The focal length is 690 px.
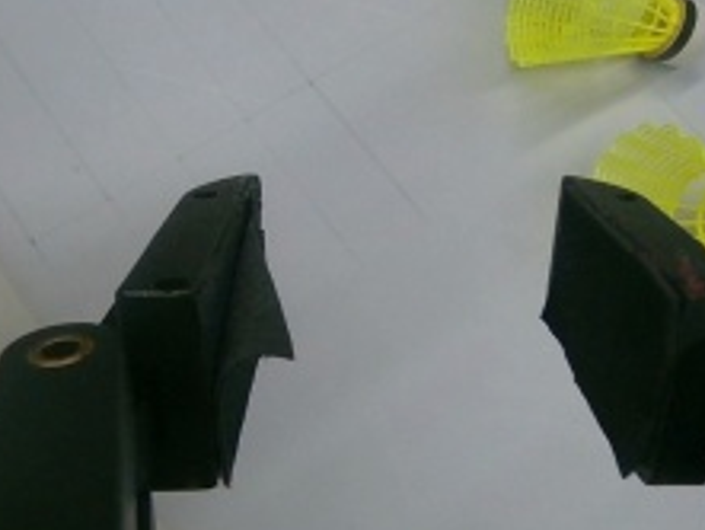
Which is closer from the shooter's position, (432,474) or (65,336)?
(65,336)

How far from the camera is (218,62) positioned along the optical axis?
0.28 m

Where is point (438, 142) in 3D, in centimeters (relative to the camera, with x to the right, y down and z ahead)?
(3.4, -4.9, 27.5)

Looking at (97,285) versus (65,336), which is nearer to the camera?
(65,336)

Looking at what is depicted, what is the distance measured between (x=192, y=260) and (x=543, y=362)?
0.19 m

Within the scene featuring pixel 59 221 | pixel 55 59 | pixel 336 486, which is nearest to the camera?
pixel 336 486

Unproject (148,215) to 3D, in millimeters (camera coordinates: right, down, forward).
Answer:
(-74, -18, 255)

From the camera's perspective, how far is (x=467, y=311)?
253 mm

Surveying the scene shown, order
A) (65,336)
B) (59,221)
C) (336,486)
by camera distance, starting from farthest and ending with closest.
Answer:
(59,221), (336,486), (65,336)

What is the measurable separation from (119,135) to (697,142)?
20.3cm

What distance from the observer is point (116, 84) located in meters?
0.27

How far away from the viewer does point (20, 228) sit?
0.818 feet

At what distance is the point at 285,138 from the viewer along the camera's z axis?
0.886 ft

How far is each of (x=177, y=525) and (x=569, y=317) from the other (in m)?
0.16

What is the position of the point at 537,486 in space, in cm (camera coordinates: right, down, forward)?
(6.3, 7.6, 23.3)

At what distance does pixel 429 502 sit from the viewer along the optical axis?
229mm

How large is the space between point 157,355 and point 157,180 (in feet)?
0.63

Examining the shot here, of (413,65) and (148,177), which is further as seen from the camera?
(413,65)

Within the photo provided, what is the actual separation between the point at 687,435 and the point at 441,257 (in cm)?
17.8

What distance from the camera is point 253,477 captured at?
22.7 centimetres

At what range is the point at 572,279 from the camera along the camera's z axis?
10.3cm

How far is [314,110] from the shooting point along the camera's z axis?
275mm

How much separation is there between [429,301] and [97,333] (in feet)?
0.60
